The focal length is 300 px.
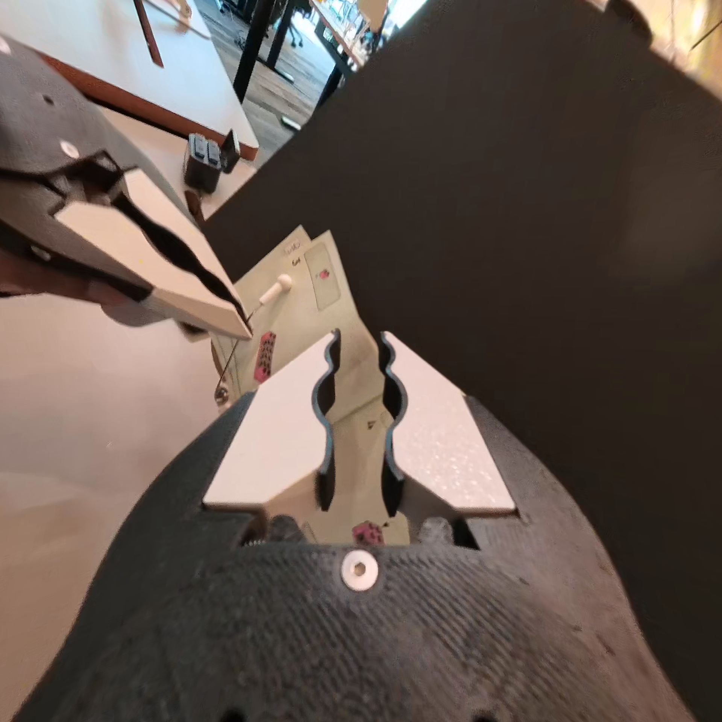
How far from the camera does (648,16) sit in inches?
140.70

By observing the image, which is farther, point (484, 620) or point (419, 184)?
point (419, 184)

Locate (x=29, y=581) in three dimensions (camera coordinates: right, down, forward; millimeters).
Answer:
(-228, 152, 208)

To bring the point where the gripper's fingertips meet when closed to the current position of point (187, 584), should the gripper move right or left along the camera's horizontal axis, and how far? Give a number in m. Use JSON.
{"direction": "left", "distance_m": 0.028}

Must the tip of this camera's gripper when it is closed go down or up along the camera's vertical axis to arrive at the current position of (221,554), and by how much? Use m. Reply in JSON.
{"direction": "down", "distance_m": 0.050}

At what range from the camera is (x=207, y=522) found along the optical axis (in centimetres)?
6.0

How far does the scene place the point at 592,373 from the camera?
0.469 ft

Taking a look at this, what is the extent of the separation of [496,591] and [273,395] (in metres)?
0.071

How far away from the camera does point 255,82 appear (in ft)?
9.069

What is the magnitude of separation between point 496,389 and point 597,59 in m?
0.168

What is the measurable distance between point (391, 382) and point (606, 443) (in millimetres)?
114

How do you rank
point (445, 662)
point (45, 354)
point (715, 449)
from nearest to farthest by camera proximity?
point (445, 662)
point (715, 449)
point (45, 354)

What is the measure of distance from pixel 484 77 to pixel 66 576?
1.398ft

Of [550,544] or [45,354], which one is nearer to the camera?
[550,544]

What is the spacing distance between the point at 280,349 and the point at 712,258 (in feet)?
0.713

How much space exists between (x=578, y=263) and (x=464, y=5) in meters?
0.169

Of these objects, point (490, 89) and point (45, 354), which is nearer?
point (490, 89)

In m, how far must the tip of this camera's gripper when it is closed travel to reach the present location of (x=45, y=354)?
0.318

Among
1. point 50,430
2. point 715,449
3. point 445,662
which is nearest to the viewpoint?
point 445,662

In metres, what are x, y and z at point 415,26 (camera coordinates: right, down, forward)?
(0.034, -0.209, 0.190)

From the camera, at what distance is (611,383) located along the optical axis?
0.140 metres

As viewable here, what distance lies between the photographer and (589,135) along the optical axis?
0.147m

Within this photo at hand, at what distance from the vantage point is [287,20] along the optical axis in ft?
9.896

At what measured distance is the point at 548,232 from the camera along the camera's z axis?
15.3cm

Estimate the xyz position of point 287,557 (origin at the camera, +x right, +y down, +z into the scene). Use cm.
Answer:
(-1.2, 3.3, 5.1)

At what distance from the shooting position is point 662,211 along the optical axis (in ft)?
0.441

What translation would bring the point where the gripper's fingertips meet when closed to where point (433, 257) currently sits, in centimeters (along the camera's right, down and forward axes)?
(4.2, -4.6, 2.3)
